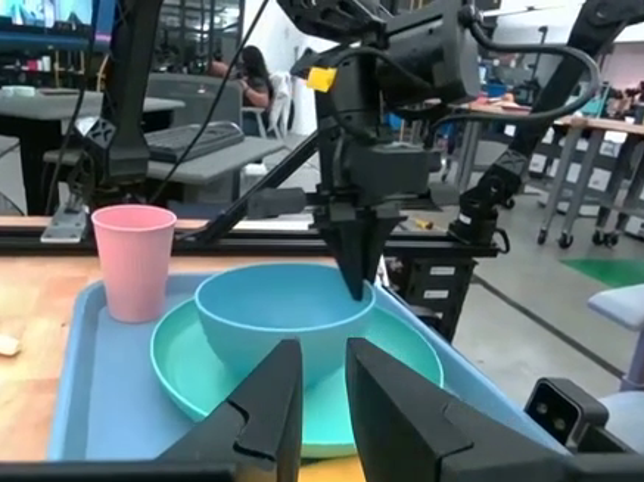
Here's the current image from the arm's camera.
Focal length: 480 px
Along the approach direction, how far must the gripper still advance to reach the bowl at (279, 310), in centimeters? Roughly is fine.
32 centimeters.
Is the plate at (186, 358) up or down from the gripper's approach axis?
Down.
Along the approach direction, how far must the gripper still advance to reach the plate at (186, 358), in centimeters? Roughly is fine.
28 centimeters.
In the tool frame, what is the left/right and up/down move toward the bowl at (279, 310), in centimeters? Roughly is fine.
Left 1 centimeter and down 14 centimeters.
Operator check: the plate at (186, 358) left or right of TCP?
Left.
